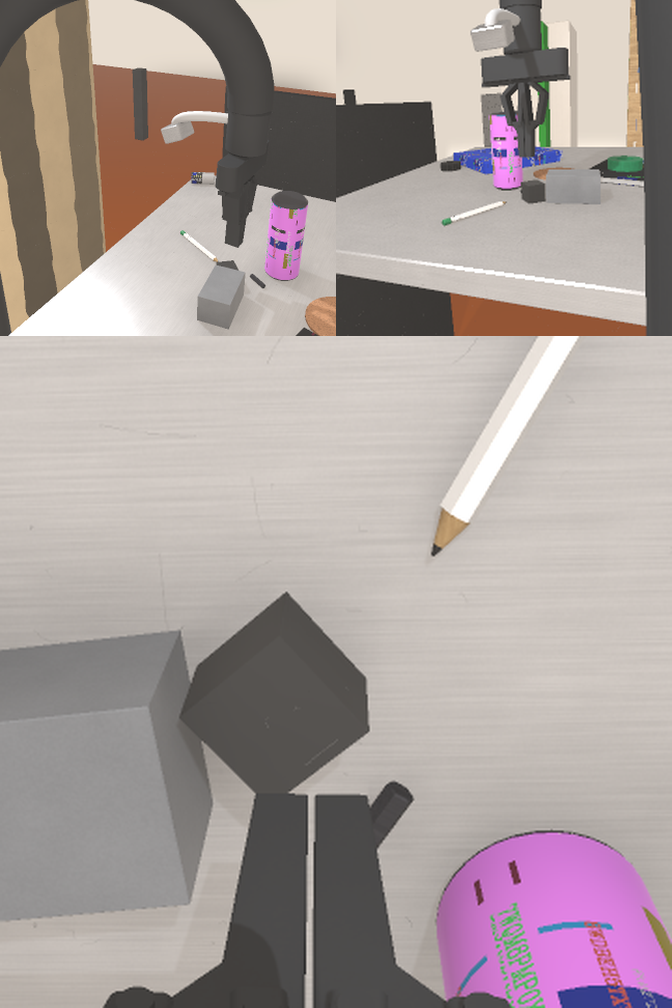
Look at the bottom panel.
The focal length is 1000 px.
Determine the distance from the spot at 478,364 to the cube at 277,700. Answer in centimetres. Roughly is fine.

around 8 centimetres

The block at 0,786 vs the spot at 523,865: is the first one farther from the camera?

no

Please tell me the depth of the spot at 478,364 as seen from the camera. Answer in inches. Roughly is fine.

around 8 inches

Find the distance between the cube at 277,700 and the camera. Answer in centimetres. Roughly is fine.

around 20 centimetres

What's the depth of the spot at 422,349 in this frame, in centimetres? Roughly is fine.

around 20 centimetres

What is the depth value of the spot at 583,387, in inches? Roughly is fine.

around 8 inches

